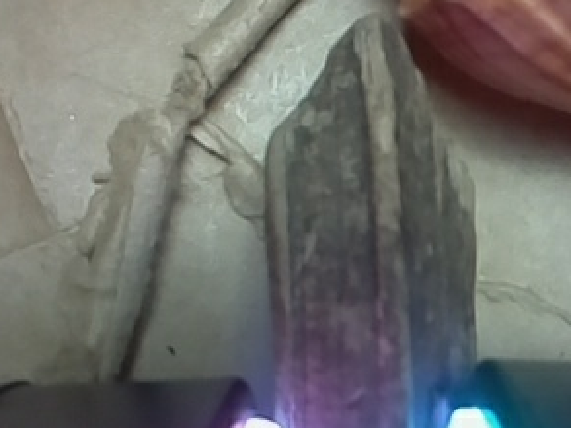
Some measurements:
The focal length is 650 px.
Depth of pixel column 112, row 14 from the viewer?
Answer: 85 mm
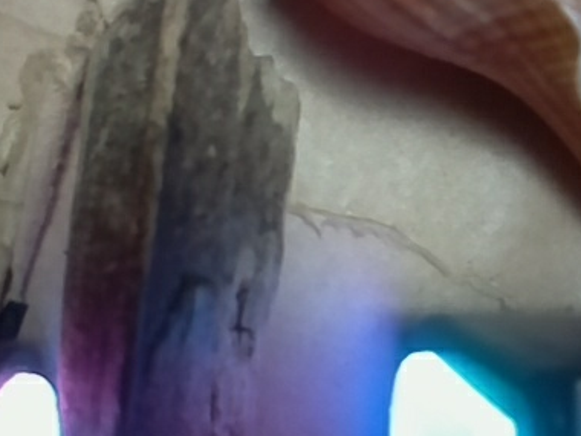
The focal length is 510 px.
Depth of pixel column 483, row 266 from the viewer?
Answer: 84 mm
